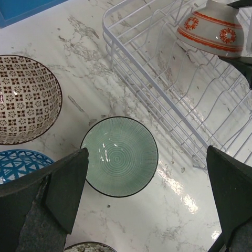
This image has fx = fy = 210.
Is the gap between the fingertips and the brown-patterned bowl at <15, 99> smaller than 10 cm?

no

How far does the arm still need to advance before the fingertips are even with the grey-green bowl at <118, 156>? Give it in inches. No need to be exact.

About 4 in, forward only.

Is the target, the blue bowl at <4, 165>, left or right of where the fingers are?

Left for the blue bowl at <4, 165>.

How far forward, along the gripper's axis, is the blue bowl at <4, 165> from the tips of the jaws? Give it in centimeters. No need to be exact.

5 cm or so.

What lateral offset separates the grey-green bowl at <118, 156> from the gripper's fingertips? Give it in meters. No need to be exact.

That's 0.05 m left.

